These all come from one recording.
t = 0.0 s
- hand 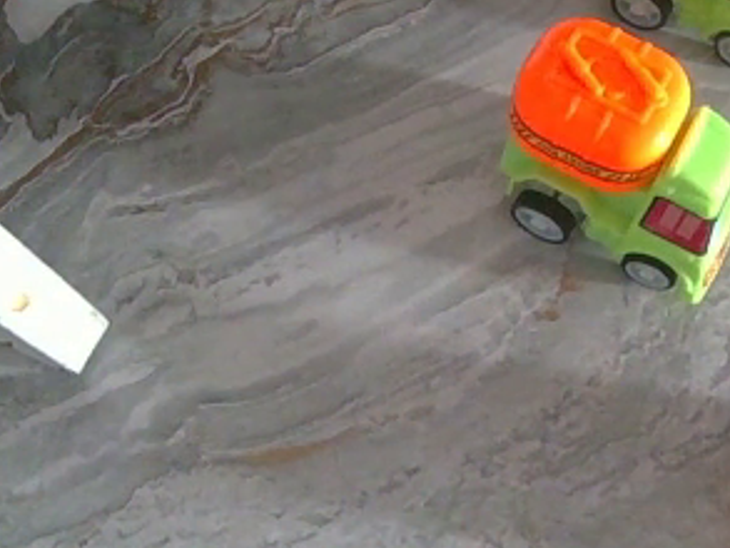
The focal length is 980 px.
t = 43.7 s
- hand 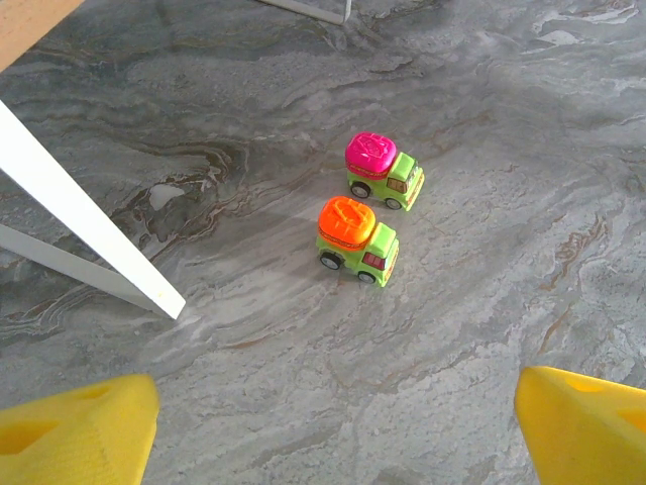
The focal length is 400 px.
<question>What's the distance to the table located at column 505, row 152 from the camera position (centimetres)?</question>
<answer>28.7 cm</answer>
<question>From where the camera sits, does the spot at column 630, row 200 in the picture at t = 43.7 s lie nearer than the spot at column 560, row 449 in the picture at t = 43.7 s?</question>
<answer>No</answer>
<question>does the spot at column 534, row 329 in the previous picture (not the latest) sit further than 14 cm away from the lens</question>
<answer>Yes</answer>
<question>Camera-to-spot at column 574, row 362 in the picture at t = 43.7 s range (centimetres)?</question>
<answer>21.9 cm</answer>
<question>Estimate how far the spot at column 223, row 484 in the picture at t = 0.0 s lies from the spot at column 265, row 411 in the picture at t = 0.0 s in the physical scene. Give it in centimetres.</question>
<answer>1.5 cm</answer>
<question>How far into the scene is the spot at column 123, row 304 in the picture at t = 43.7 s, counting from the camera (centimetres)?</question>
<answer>22.1 cm</answer>
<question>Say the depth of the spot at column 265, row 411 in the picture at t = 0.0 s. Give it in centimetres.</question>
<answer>18.6 cm</answer>
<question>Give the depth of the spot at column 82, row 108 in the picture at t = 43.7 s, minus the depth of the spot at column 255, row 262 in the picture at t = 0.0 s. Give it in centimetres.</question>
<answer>8.9 cm</answer>
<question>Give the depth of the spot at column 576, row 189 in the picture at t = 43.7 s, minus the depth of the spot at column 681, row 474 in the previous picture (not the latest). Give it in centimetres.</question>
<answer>9.8 cm</answer>
